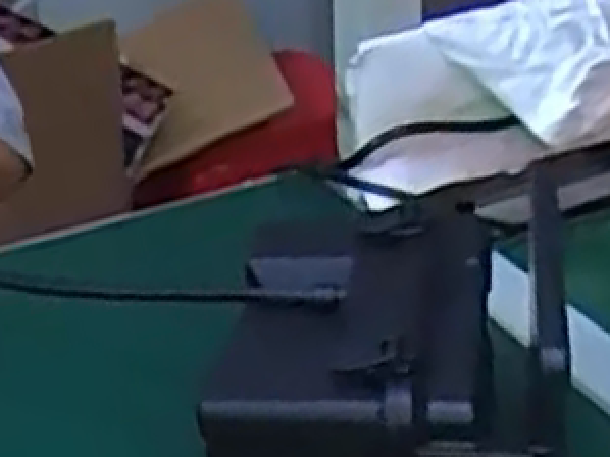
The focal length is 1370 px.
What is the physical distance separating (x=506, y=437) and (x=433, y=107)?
0.382 meters

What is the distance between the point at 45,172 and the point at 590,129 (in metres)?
0.416

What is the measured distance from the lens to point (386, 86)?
85.4cm

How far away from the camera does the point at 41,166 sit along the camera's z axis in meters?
1.053

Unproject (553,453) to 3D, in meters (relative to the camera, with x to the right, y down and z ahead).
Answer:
(0.091, 0.083, 0.513)

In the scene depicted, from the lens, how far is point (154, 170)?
5.569 ft

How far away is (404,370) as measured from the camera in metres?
0.525

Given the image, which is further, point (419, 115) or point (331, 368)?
point (419, 115)

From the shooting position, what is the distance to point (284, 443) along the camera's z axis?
20.97 inches

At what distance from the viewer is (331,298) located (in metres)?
0.602

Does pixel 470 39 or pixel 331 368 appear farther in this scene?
pixel 470 39

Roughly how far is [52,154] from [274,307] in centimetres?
48.3

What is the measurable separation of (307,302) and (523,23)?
0.319 meters

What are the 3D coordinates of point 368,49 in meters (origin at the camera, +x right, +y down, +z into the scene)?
(0.037, -0.106, 0.834)

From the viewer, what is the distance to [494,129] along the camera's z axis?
89.0 centimetres

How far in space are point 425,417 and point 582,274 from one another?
18.72 inches

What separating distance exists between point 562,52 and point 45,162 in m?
0.407

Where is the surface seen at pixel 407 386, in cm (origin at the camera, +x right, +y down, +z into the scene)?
(3.8, 6.0, 52.2)

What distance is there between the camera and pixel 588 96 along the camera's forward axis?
0.874 metres

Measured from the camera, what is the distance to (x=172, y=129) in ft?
5.501
